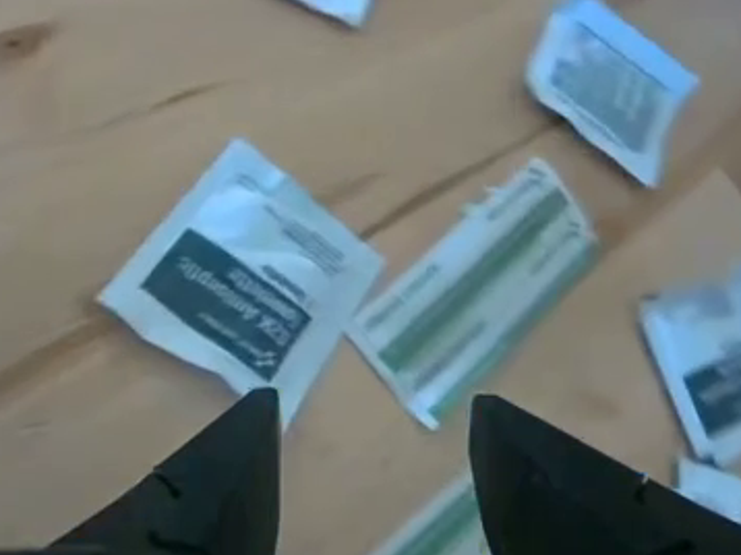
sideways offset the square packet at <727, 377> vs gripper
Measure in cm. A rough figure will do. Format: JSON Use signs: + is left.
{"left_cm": -12}
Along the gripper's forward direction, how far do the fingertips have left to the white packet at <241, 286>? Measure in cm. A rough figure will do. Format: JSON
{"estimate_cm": 6}
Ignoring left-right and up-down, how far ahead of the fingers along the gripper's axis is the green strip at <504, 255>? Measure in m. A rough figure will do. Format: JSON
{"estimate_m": 0.09}
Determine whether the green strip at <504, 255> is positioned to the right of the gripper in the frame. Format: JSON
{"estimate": true}
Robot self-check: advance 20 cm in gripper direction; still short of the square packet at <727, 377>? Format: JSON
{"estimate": false}
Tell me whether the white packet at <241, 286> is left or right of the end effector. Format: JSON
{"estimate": "left"}
